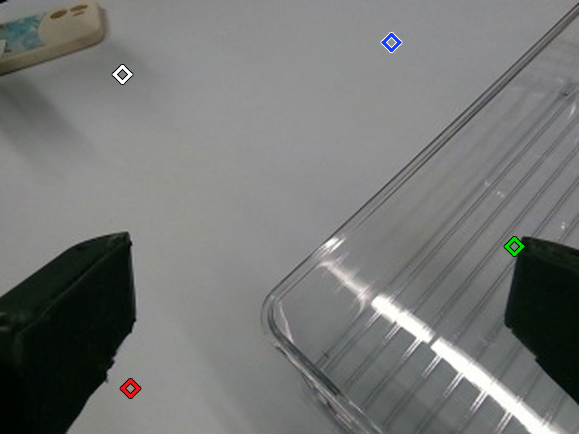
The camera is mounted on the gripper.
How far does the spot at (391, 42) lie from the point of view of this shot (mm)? 294 millimetres
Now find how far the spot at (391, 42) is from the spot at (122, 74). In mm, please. 220 millimetres
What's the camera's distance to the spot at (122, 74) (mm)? 327 millimetres
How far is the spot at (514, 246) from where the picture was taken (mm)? 188 millimetres
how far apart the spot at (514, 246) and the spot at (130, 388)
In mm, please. 190 millimetres
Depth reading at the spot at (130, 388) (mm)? 176 millimetres
